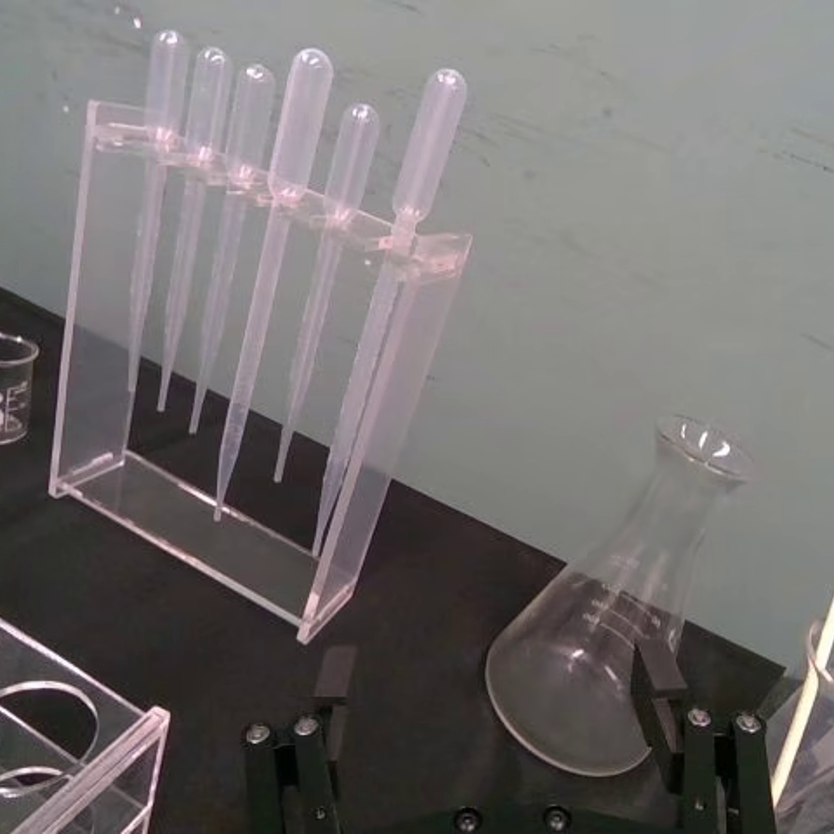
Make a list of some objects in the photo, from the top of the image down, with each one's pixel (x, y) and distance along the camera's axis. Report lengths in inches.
plastic transfer pipette: [169, 63]; 10.3 in
plastic transfer pipette: [212, 68]; 10.0 in
plastic transfer pipette: [308, 86]; 9.2 in
plastic transfer pipette: [254, 92]; 9.7 in
plastic transfer pipette: [358, 134]; 9.3 in
plastic transfer pipette: [431, 138]; 9.3 in
clear acrylic pipette stand: [92, 461]; 13.9 in
glass erlenmeyer flask: [558, 676]; 11.7 in

